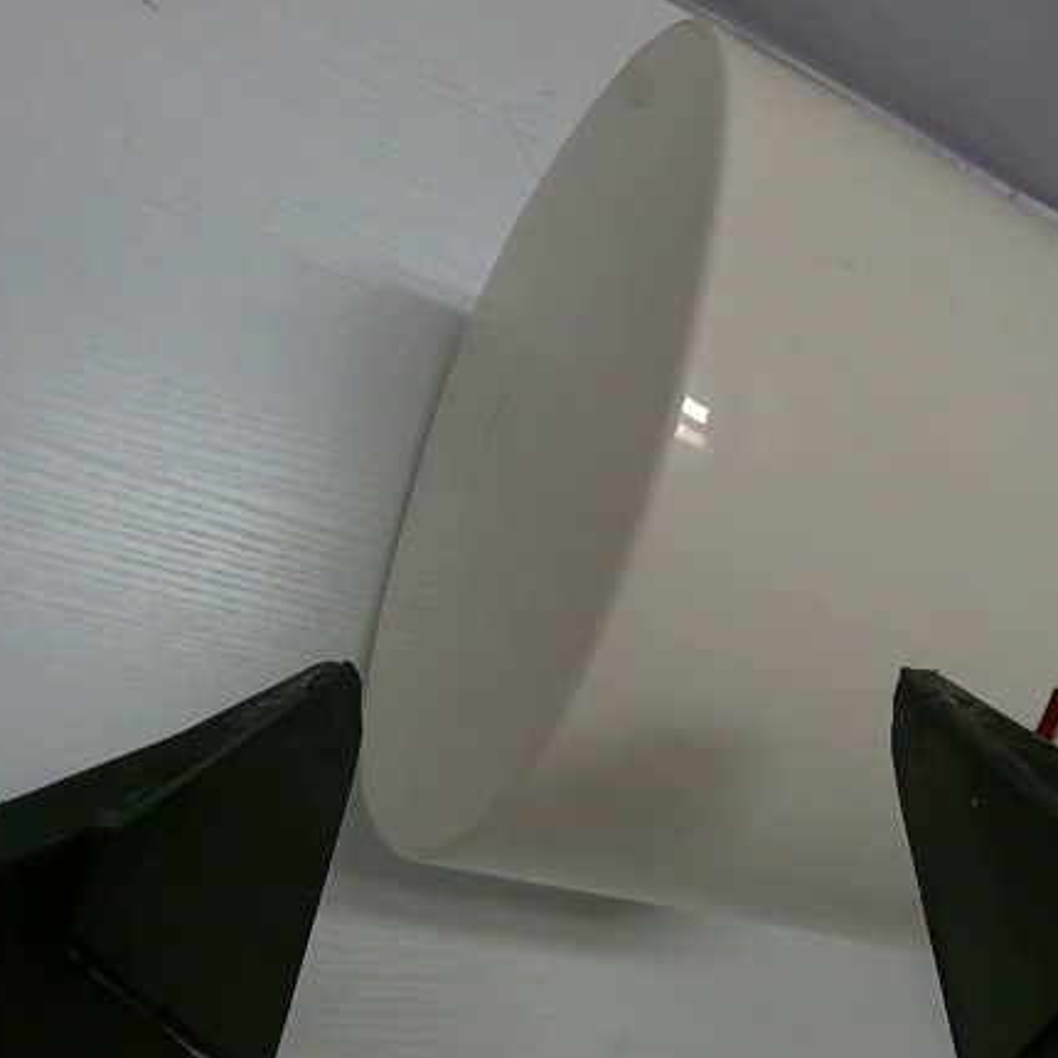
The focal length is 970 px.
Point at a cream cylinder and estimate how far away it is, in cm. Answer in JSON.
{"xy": [803, 421], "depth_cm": 18.1}
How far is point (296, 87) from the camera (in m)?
0.391
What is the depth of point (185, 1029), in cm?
9.6
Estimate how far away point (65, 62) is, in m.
0.352
